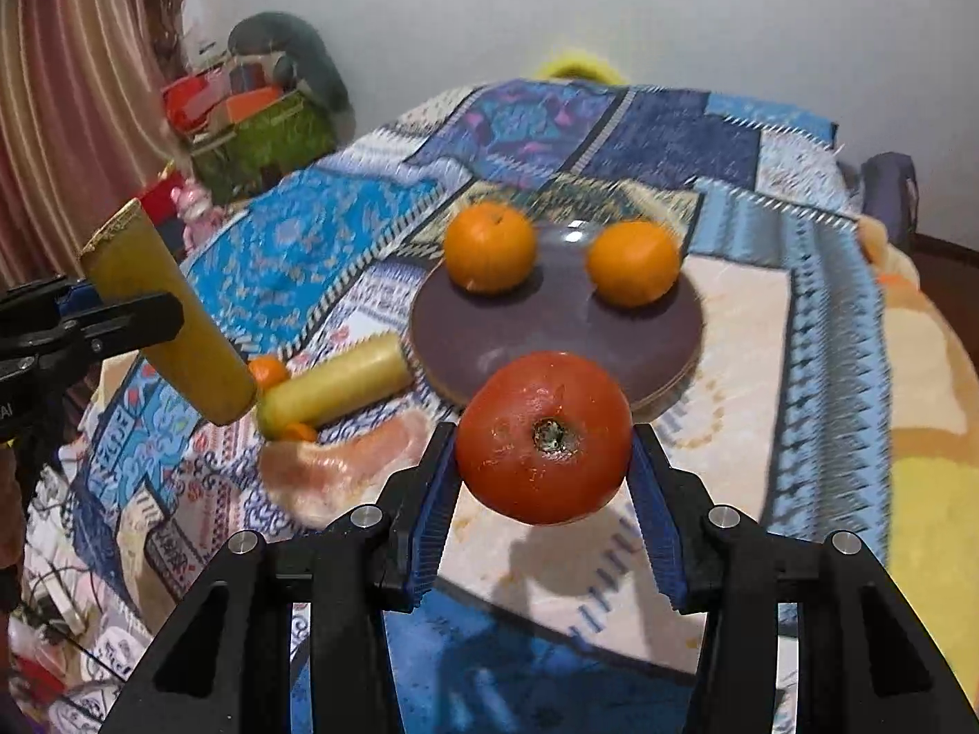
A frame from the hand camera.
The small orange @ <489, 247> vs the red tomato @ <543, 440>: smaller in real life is the red tomato.
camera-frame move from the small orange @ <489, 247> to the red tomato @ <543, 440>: 1.3 inches right, 3.2 inches down and 7.2 inches back
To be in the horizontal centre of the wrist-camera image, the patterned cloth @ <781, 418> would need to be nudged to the left.
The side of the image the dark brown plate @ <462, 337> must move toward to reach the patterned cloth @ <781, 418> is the right.
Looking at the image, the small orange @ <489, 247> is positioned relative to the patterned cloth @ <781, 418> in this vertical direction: up.
